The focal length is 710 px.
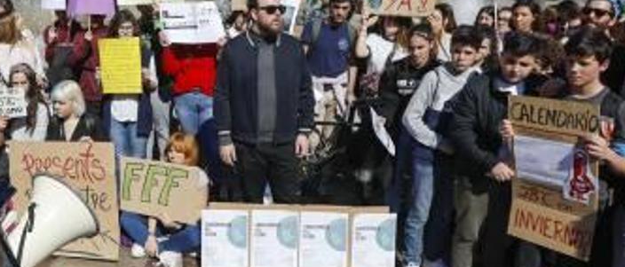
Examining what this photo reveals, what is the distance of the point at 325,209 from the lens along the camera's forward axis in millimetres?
5088

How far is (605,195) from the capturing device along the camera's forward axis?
165 inches

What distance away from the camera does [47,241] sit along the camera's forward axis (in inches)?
102

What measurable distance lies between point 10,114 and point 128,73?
1.06 m

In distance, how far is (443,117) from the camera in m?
4.83

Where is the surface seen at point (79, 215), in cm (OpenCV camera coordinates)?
(-91, 32, 271)

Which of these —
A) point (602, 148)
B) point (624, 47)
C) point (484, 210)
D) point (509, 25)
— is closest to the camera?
point (602, 148)

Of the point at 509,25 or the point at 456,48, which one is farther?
the point at 509,25

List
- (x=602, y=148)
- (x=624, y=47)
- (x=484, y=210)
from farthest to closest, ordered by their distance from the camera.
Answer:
(x=624, y=47) → (x=484, y=210) → (x=602, y=148)

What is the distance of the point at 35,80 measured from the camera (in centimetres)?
608

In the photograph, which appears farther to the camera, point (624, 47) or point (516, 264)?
point (624, 47)

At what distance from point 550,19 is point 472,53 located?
11.1 feet

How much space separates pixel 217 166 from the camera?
20.9ft

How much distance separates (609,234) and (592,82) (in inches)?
44.2

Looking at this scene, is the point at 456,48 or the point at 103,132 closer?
the point at 456,48

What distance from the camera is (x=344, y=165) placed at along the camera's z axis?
7.11 m

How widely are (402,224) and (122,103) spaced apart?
264 cm

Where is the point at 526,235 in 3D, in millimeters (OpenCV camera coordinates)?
(1224, 594, 4326)

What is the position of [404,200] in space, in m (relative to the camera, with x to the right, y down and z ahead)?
(0.71, 0.54, 5.79)

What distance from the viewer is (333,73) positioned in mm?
7555

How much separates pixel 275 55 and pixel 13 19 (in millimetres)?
3059

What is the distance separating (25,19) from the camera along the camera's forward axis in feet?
45.8

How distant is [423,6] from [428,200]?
2.22 meters
